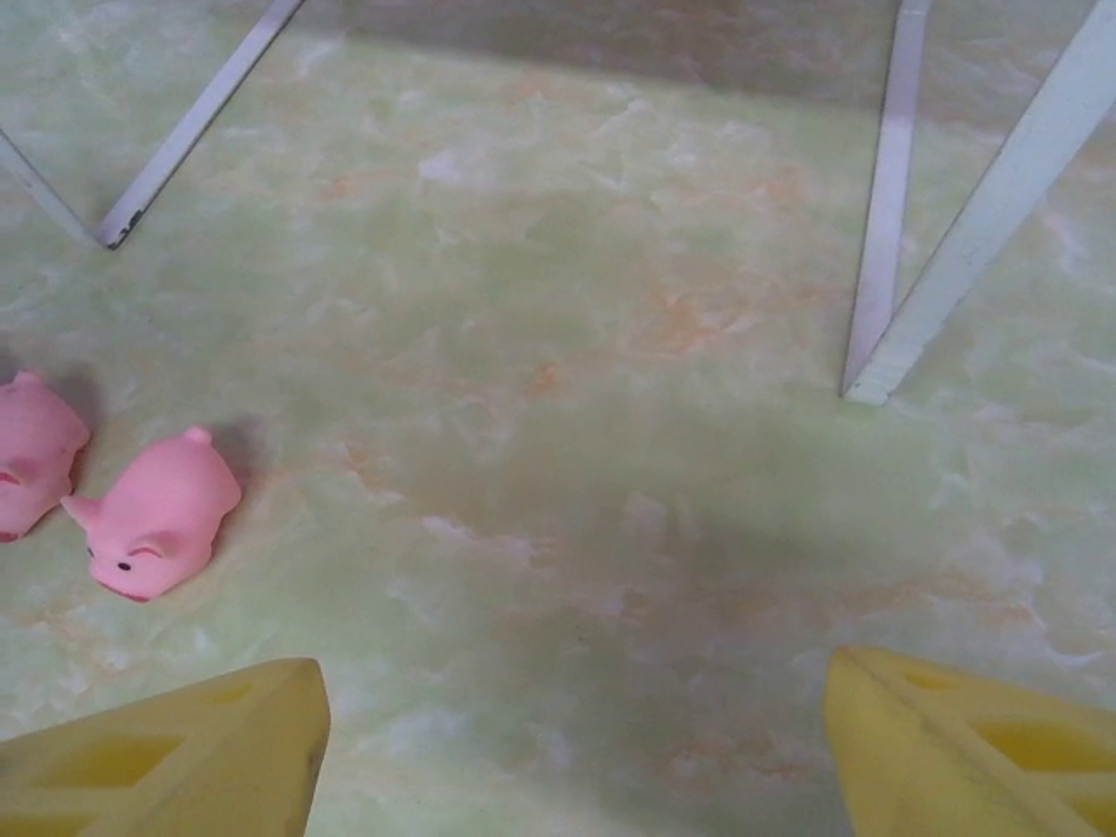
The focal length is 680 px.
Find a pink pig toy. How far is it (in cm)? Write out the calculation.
Location: (152, 527)
Opposite edges: (129, 468), (193, 574)
Size in pixels = √((193 - 129)² + (574 - 468)²) = 124 px
Physical size ≈ 3.4 cm
Depth = focal length · physical size / size in pixels = 680 · 3.4 / 124 = 18.6 cm
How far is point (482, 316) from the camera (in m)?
0.24
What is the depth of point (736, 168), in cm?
26.2
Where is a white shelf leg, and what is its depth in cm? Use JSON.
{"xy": [1075, 96], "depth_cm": 11.2}
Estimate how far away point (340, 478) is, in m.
0.21
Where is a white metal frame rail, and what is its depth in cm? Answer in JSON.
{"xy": [122, 218], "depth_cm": 26.2}
